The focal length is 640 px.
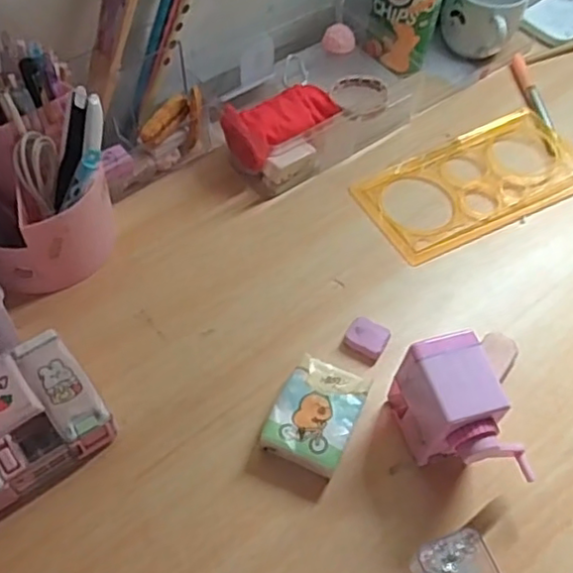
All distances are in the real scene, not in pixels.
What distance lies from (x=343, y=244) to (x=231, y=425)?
0.187 m

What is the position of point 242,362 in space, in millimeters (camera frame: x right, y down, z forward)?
(-33, 57, 481)

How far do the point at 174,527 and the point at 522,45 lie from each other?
610 millimetres

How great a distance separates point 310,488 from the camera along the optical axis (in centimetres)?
42.5

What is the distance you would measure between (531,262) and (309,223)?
0.190 m

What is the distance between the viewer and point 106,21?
519mm

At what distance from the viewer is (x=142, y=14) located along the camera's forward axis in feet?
1.831

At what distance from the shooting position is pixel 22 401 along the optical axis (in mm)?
412

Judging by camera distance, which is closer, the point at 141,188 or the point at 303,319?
the point at 303,319

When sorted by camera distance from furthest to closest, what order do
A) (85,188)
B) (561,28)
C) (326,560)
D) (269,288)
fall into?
(561,28)
(269,288)
(85,188)
(326,560)

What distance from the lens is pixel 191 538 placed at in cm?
40.2

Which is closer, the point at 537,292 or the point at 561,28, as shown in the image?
the point at 537,292

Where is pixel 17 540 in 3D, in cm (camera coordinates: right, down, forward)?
(-17.1, 16.2, 39.5)

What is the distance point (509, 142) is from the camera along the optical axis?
62.9 centimetres

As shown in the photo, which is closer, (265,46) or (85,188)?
(85,188)

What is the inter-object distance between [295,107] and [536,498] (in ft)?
1.210

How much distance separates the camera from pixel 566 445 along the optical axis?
45.5cm

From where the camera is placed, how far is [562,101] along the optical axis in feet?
2.230

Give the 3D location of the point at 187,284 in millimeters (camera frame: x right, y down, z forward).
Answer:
(-79, -2, 514)

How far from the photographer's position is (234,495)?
41.9 centimetres

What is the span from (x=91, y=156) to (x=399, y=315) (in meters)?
0.258

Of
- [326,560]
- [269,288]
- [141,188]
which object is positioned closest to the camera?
[326,560]

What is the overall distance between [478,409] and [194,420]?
0.193m
